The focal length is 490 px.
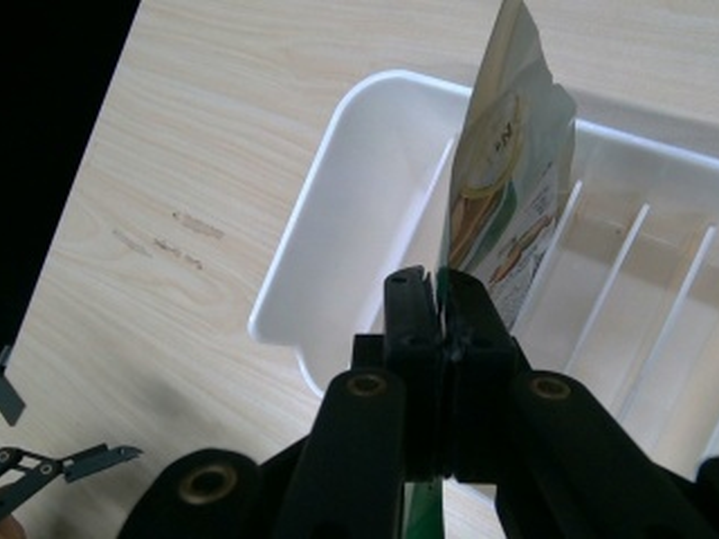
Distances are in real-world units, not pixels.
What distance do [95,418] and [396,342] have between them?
0.36 meters

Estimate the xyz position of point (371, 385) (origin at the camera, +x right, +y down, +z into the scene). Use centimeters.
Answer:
(0.2, 1.7, 7.2)

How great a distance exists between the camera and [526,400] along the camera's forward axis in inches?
2.59

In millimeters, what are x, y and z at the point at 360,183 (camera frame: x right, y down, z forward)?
(1, -39, 222)

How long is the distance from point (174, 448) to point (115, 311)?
0.11 metres

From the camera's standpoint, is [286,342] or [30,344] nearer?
[286,342]

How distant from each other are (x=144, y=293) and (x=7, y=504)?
0.14m

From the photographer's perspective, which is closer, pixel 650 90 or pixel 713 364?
pixel 713 364

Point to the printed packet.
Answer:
[506,192]

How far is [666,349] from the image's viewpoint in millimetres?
213

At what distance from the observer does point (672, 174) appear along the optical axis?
0.502 ft

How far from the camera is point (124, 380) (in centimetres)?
35.8

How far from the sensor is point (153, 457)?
1.113 feet

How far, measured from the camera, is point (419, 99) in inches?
7.72

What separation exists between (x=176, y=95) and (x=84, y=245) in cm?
13.9

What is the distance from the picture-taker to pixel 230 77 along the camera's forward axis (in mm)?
342

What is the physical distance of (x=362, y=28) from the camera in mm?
299

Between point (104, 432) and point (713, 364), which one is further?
point (104, 432)
